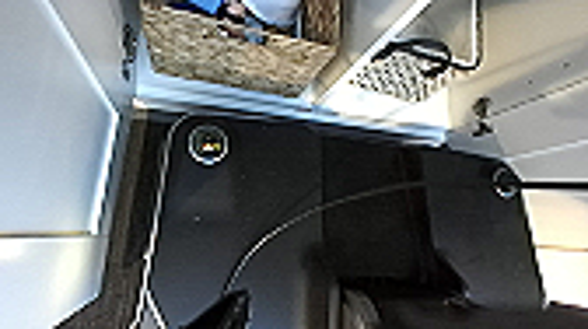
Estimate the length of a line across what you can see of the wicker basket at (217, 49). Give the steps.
Actual span ≈ 31.1 cm
Edge pixels: (152, 49), (334, 49)
Span in the image = 334 - 152 = 182 px
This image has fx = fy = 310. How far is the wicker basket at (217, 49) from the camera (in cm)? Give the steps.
Depth = focal length × actual span / span in the image = 310 × 31.1 / 182 = 53.0 cm
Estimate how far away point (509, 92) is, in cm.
69.3
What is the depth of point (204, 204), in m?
0.42
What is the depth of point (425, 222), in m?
0.53
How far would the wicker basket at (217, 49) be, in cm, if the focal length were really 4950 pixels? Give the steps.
Depth = focal length × actual span / span in the image = 4950 × 31.1 / 182 = 845.9 cm
